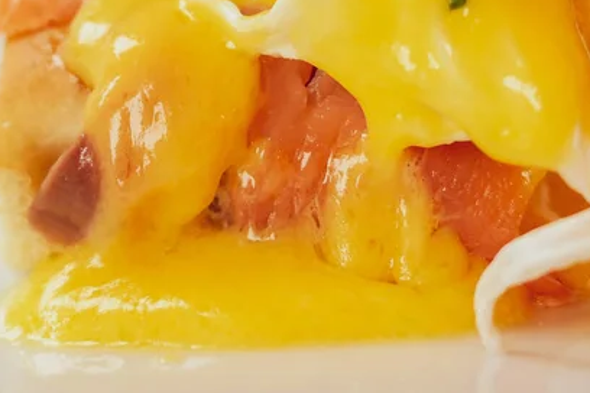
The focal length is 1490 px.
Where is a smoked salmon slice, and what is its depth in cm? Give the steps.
Location: (336, 129)
Endpoints: (249, 135), (527, 207)
Span in the image = √((527 − 249)² + (207 − 135)²) = 287 px
True span ≈ 4.3 cm
Distance from the camera = focal length × true span / span in the image = 1490 × 4.3 / 287 = 22.3 cm
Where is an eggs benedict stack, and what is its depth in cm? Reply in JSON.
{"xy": [318, 94], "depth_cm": 22.5}
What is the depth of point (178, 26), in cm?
22.4
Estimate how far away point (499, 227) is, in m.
0.217
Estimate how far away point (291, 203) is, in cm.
22.6
